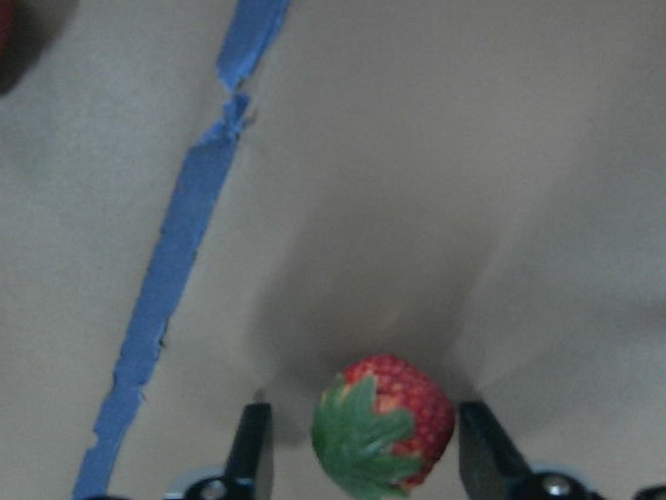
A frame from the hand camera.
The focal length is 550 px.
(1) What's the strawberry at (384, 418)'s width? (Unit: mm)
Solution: roughly 28 mm
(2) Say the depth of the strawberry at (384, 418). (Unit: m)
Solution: roughly 0.118 m
